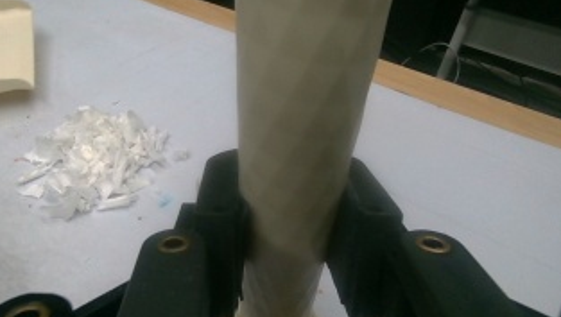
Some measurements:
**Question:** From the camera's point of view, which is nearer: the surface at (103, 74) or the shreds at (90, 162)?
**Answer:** The shreds at (90, 162).

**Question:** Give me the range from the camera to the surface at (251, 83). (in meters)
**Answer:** 0.067 m.

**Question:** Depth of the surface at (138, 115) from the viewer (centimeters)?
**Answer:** 37.0 cm.

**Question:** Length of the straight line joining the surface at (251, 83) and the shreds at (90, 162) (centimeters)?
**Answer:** 28.4 cm.

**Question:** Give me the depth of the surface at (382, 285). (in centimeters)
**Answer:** 8.1 cm.

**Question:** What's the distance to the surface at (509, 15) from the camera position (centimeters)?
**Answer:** 146.6 cm.

